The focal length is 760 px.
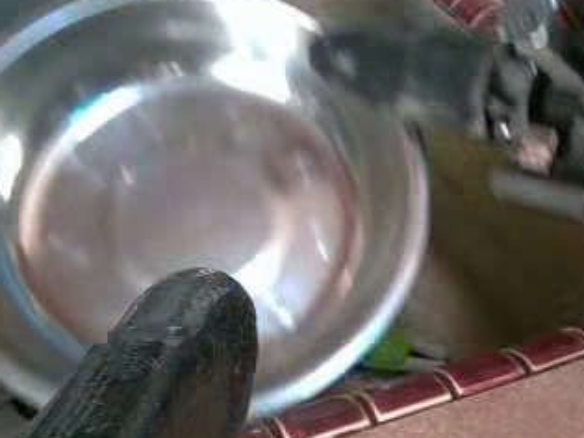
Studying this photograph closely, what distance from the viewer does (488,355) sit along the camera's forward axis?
167 millimetres

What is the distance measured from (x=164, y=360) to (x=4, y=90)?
0.681 feet

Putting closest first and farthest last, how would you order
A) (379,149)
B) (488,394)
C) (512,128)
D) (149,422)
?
1. (149,422)
2. (488,394)
3. (512,128)
4. (379,149)

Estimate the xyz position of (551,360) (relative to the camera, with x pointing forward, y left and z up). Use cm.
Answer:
(16.5, -6.0, -3.3)

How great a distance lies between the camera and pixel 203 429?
8.2 centimetres

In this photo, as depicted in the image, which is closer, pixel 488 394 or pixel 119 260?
pixel 488 394

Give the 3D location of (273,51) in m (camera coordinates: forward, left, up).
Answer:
(0.268, 0.006, 0.059)

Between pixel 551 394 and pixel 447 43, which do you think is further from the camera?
pixel 447 43

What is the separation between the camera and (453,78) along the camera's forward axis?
0.207 metres

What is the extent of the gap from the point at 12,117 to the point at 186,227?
0.216 ft

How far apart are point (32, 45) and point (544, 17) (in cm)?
16.6

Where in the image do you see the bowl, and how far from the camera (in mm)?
(162,180), 271 mm

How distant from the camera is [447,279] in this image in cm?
37.8

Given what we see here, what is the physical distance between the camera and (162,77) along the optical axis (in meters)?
0.275

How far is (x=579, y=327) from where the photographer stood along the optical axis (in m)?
0.175

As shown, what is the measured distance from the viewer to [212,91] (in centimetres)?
27.5

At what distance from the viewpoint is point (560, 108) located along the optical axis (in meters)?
0.195
